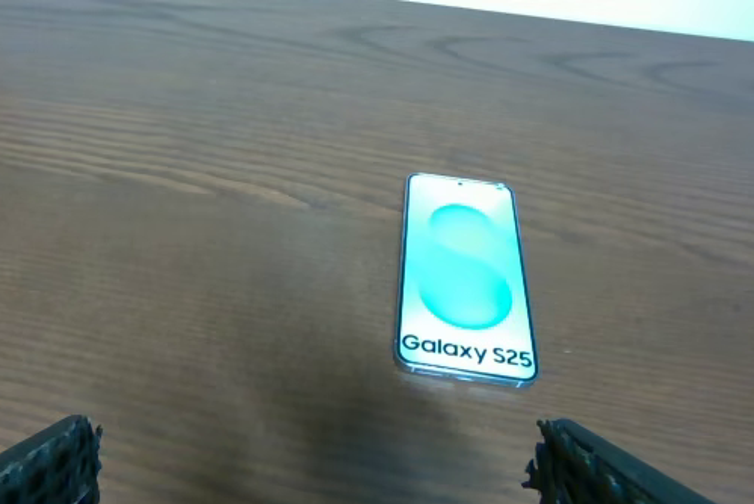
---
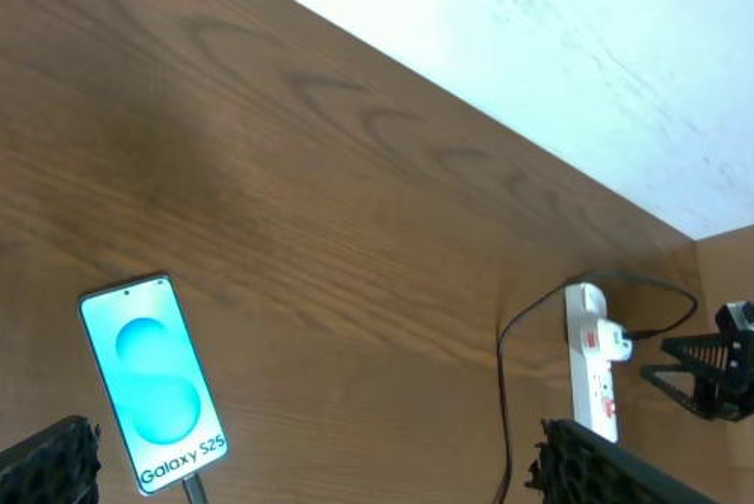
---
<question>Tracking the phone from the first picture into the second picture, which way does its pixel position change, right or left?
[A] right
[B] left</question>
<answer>B</answer>
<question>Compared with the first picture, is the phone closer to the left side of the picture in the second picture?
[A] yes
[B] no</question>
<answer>A</answer>
